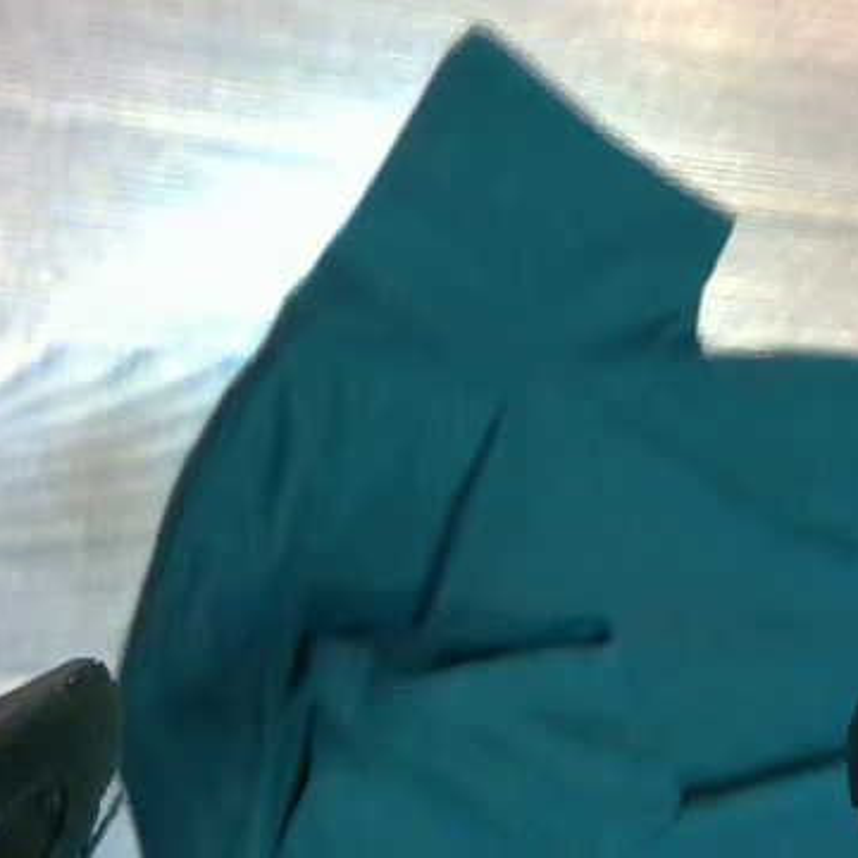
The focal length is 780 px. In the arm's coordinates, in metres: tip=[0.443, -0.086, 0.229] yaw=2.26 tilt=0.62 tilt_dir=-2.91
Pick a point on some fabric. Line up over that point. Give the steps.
Fabric: at (561, 556)
Where the gripper would land: (318, 561)
Error right in the image ≈ 0.107 m
Error up in the image ≈ 0.000 m
Image right, in the arm's axes = (cos(yaw), sin(yaw)) = (cos(2.26), sin(2.26)) = (-0.636, 0.772)
Image up, in the arm's axes = (-sin(yaw), cos(yaw)) = (-0.772, -0.636)
Move = error right × image right + error up × image up = 0.107 × (-0.636, 0.772) + 0.000 × (-0.772, -0.636) = (-0.068, 0.083) m
Goal = tip + move = (0.443, -0.086) + (-0.068, 0.083) = (0.375, -0.003) m
Distance to move = √((-0.068)² + 0.083²) = 0.107 m
Lined up to begin with (within 0.02 m)? 0.107 ≥ 0.02, so no
